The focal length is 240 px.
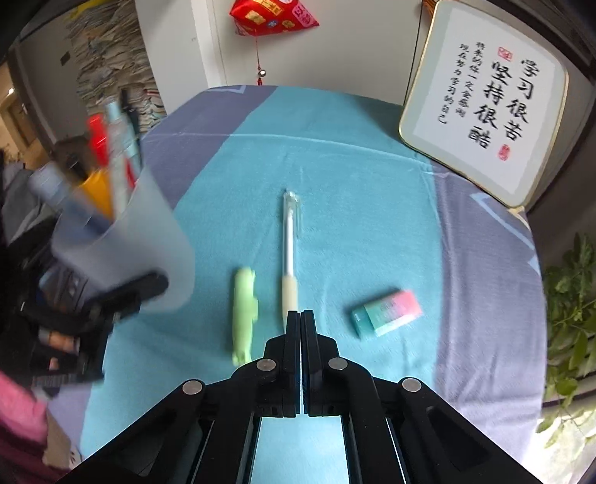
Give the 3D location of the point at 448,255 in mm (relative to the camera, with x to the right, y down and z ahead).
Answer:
(131, 10, 178)

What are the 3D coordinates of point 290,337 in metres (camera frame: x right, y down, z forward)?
(-0.003, 0.040, 0.093)

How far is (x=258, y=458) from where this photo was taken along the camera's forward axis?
3.97 inches

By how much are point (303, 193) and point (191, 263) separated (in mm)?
116

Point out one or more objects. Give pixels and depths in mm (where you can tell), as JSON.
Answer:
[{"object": "cream grip", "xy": [289, 294], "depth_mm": 161}, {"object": "framed calligraphy board", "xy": [486, 104]}, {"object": "green plant", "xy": [574, 308]}, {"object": "light green highlighter", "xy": [244, 308], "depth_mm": 150}]

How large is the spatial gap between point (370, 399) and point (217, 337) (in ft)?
0.388

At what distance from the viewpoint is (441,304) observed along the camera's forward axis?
0.155 m

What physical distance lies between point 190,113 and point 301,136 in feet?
0.720

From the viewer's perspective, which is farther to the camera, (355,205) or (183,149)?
(183,149)

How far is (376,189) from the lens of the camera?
22.0cm

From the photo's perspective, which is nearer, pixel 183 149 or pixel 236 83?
pixel 183 149

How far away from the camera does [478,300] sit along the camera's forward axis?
15.4 centimetres

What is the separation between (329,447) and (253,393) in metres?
0.094

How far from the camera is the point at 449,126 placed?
218mm

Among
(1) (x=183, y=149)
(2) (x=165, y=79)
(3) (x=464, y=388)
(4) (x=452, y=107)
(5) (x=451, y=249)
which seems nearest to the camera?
(3) (x=464, y=388)

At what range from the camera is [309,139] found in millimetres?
266

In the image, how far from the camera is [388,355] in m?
0.138

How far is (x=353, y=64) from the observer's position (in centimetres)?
45.1
